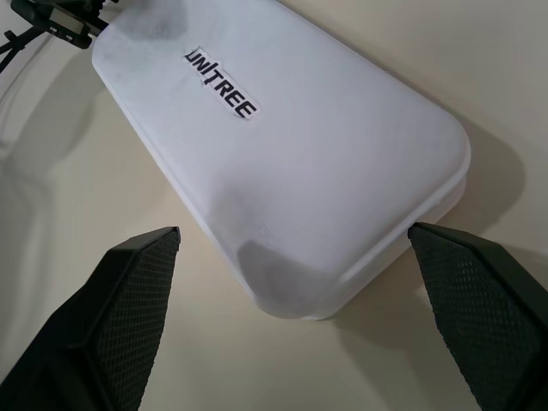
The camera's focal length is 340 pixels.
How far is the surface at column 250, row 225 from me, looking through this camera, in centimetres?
11.0 centimetres.
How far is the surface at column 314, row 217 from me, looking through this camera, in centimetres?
10.1 centimetres.
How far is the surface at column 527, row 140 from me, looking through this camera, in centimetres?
11.8 centimetres.
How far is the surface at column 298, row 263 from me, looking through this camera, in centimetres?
9.9 centimetres.
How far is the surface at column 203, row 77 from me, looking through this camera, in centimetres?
14.5 centimetres.
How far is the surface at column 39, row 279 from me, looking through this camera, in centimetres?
22.0 centimetres.
